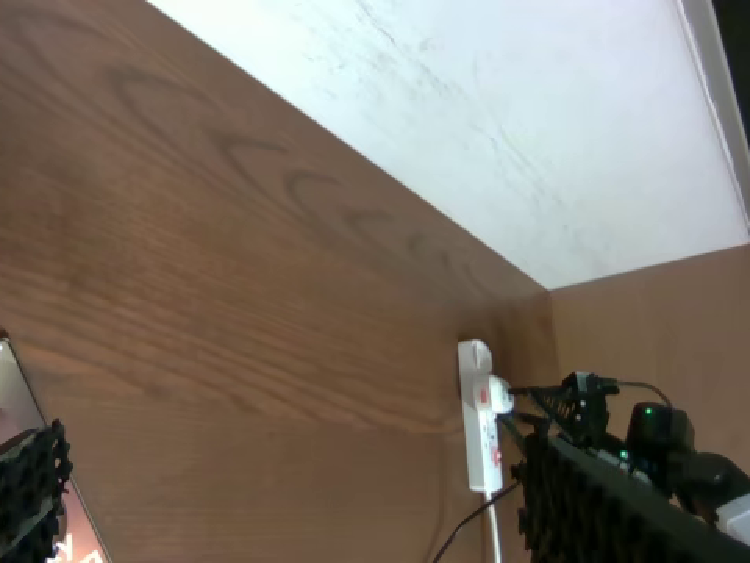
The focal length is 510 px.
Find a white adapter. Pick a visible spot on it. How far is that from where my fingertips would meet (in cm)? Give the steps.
Where the fingertips would meet: pixel (300, 462), depth: about 9.5 cm
White adapter: pixel (486, 399), depth: about 70.1 cm
Forward = object depth - fingertip depth = 70.1 - 9.5 = 60.6 cm
Right of the fingertips: about 25.2 cm
Down from the fingertips: about 12.8 cm
Distance = sqrt(forward^2 + right^2 + down^2) = sqrt(60.6^2 + 25.2^2 + 12.8^2) = 66.9 cm
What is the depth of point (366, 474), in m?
0.539
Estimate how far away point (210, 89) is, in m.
0.506
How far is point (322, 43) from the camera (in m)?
0.514
